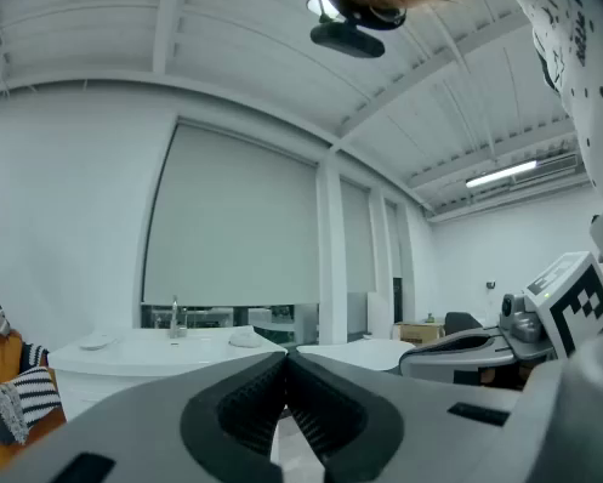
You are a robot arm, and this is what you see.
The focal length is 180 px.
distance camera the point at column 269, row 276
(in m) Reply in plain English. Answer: The distance from the camera to the point at column 269, row 276 comes out to 1.51m.
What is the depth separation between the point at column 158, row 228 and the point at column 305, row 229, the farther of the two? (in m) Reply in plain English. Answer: Behind the point at column 158, row 228, at a greater camera distance, sits the point at column 305, row 229, by 0.80m.
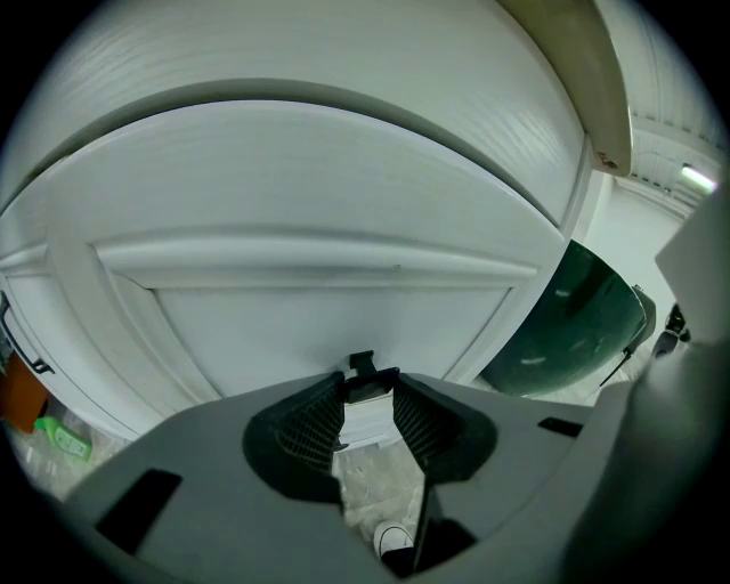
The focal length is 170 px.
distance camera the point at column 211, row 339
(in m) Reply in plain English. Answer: The distance from the camera to the point at column 211, row 339 comes out to 0.09m.
